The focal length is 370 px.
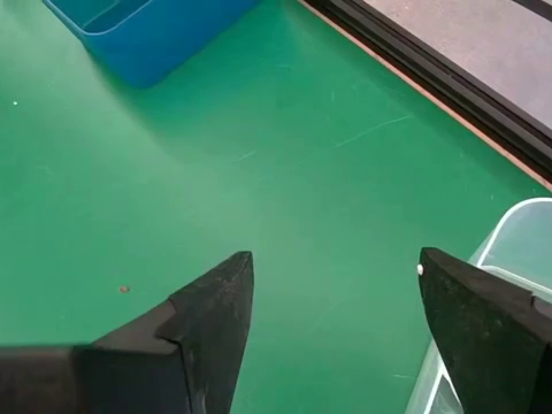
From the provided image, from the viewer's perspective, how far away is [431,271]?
3.66 inches

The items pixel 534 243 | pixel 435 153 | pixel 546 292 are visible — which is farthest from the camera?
pixel 435 153

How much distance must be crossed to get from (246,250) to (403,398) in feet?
0.420

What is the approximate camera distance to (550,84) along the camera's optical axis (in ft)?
3.900

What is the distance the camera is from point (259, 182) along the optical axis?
269 millimetres

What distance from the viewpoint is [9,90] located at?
34.1cm

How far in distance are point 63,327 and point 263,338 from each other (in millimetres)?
131

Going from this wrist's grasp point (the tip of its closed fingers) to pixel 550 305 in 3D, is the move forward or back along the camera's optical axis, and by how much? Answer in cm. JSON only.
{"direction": "back", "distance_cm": 4.0}

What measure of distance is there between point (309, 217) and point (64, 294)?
172mm

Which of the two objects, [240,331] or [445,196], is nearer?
[240,331]

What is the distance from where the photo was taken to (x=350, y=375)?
0.696ft

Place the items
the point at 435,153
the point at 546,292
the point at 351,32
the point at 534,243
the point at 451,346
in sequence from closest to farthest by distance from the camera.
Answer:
the point at 451,346
the point at 534,243
the point at 546,292
the point at 435,153
the point at 351,32

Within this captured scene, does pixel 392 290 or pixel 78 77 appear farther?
pixel 78 77

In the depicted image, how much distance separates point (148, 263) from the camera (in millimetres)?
256

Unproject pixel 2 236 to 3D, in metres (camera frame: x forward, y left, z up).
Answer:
(0.281, 0.199, -0.021)

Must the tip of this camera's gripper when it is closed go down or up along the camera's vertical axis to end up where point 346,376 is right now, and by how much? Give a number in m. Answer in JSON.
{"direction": "down", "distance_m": 0.079}

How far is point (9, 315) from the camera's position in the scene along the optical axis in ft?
0.836

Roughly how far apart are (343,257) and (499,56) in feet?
4.522

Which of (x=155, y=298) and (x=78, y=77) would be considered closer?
(x=155, y=298)

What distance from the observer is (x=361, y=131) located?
27.6 centimetres

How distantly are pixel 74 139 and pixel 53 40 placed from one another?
0.125 m

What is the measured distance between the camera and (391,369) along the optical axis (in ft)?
0.689

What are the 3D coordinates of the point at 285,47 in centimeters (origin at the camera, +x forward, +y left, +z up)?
(31.8, -0.9, 13.7)

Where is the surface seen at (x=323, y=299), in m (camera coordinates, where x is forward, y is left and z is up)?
(0.231, -0.030, -0.057)

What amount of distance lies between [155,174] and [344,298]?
16.5cm

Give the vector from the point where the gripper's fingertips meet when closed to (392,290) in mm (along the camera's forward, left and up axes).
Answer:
(119, -56, -34)

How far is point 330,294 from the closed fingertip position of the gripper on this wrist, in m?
0.130
